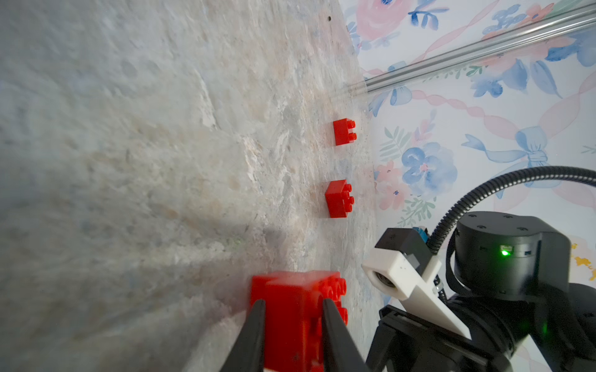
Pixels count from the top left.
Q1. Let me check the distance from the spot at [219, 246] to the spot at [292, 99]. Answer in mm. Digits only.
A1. 136

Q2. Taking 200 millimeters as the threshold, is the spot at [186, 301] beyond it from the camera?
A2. No.

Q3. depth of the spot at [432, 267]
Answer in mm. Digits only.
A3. 166

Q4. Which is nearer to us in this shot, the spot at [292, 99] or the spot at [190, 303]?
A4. spot at [190, 303]

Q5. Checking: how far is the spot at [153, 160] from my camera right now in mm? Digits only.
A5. 78

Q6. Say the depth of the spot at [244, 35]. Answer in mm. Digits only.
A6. 132

